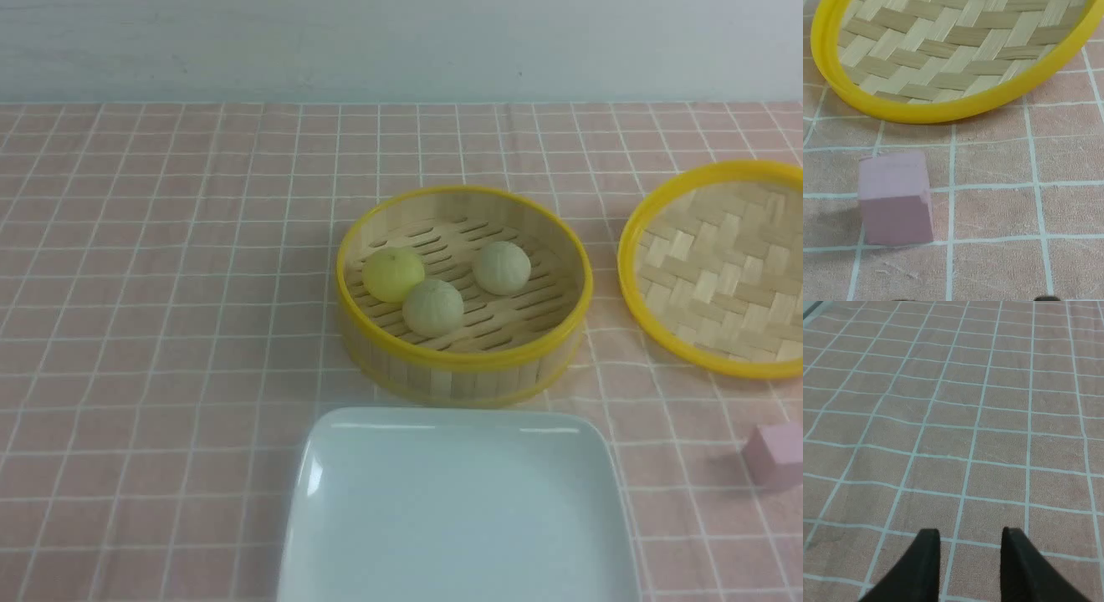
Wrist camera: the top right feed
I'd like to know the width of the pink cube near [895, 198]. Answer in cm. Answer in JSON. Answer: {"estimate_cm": 3.5}
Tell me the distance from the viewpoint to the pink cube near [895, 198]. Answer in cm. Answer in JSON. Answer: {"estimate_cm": 26.6}
